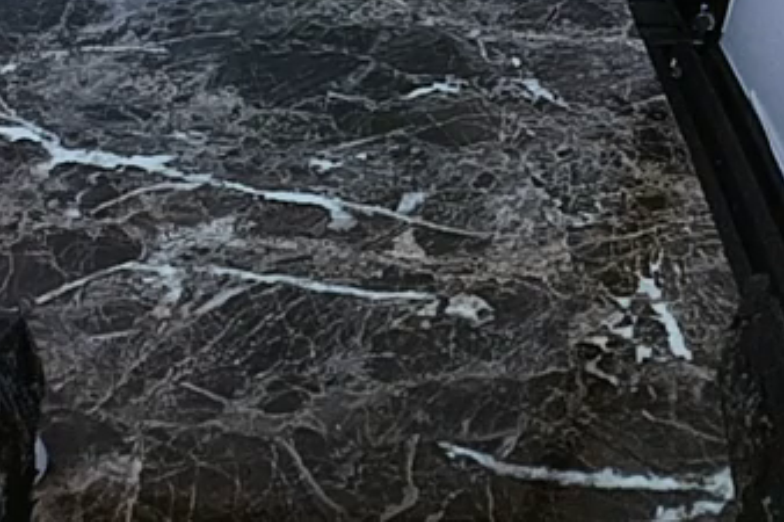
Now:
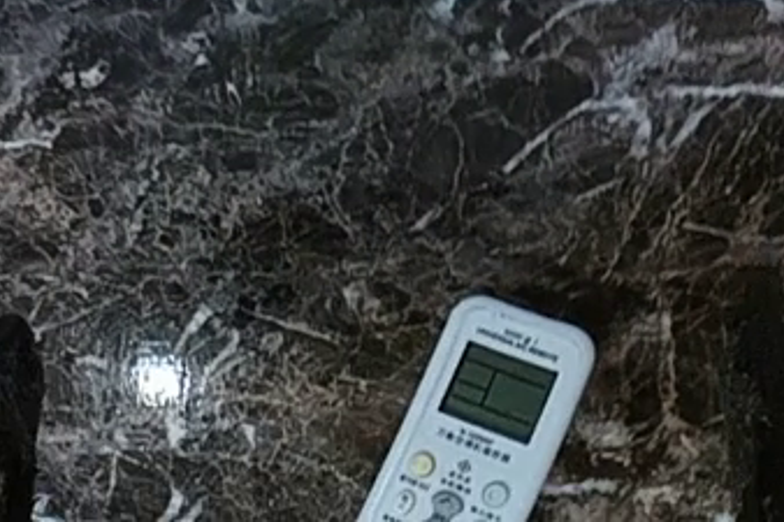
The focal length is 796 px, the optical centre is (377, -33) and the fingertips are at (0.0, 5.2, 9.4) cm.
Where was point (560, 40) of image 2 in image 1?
[128, 211]
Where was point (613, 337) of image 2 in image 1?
[80, 467]
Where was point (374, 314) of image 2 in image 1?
out of view
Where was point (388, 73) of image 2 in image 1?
out of view
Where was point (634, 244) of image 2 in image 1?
[128, 389]
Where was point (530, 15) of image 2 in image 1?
[111, 187]
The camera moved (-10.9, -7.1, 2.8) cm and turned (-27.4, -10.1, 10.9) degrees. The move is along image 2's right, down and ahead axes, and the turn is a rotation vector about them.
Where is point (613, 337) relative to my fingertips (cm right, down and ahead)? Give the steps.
In image 1: (80, 467)
Lens distortion: too large to triangulate
Depth by eye ~ 24.0 cm
Right of the camera ~ 7.9 cm
Down from the camera ~ 12.4 cm
From the fingertips = (right, down, depth) - fingertips = (7.9, 12.4, 24.0) - (0.0, 5.2, 9.4) = (7.9, 7.2, 14.6) cm
Would the fingertips close on that exact spot? no
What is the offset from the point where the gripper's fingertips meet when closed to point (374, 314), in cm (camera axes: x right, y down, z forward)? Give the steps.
In image 1: out of view, so can't triangulate
Depth by eye ~ 26.5 cm
Right of the camera ~ -0.1 cm
Down from the camera ~ 12.3 cm
From the fingertips = (right, down, depth) - fingertips = (-0.1, 12.3, 26.5) - (0.0, 5.2, 9.4) = (-0.1, 7.1, 17.1) cm
Would the fingertips close on that exact spot? no
